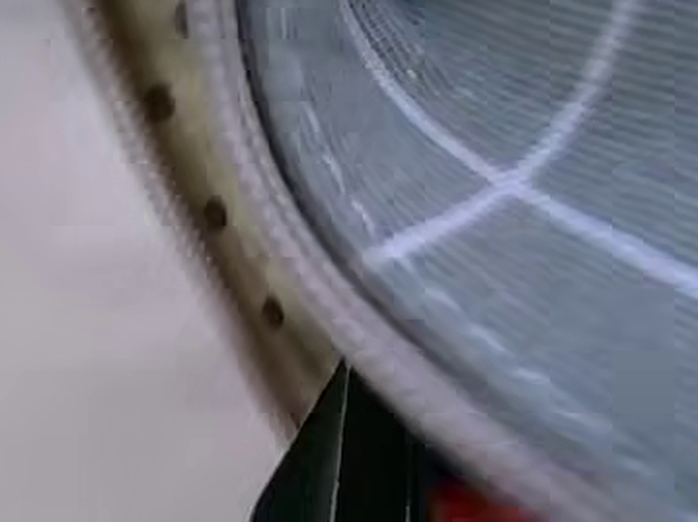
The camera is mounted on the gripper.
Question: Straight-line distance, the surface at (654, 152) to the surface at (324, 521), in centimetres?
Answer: Close to 4.2 cm.

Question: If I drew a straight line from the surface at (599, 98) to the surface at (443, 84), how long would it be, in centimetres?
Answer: Estimated: 1.5 cm.

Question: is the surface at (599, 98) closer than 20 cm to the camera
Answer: Yep

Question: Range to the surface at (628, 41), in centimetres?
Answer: Approximately 6.7 cm.

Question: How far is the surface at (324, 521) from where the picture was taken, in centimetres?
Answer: Roughly 6.3 cm from the viewpoint.

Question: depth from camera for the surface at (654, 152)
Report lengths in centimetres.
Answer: Looks like 6.6 cm.

